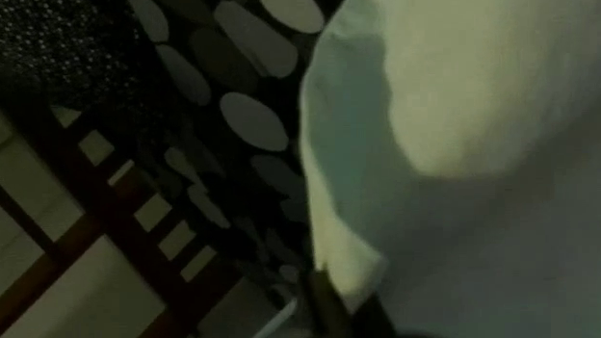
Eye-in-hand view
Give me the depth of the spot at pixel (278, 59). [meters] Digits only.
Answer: 0.638
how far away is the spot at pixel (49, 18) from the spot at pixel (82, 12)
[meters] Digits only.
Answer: 0.035
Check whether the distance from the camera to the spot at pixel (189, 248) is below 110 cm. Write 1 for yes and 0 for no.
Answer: 0
